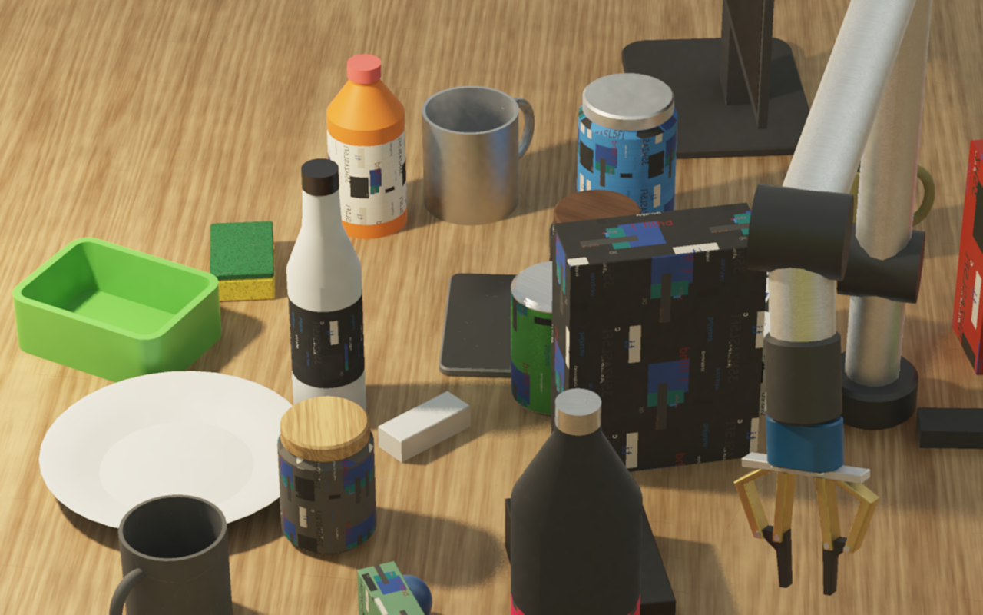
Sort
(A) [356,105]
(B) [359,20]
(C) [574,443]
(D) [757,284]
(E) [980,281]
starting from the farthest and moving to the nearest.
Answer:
(B) [359,20] > (A) [356,105] > (E) [980,281] > (D) [757,284] > (C) [574,443]

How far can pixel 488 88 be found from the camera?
2.686 meters

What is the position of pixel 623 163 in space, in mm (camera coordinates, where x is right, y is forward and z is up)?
(115, 2568, 126)

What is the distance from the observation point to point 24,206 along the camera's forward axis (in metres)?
2.702

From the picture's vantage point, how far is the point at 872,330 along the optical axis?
7.766 ft

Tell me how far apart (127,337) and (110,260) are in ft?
0.462

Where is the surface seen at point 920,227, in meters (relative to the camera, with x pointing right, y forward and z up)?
(0.390, 2.666, 0.073)

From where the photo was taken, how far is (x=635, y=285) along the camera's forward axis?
7.415 feet

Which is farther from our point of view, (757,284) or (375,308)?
(375,308)

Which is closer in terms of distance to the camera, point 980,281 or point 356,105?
point 980,281

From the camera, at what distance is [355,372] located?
2394 mm

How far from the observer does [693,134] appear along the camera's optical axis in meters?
2.785

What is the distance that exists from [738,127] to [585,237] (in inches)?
22.01

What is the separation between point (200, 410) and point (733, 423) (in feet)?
1.443

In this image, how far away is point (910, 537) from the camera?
7.508 feet

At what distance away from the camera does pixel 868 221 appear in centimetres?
231.5

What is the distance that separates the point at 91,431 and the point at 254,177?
430 millimetres
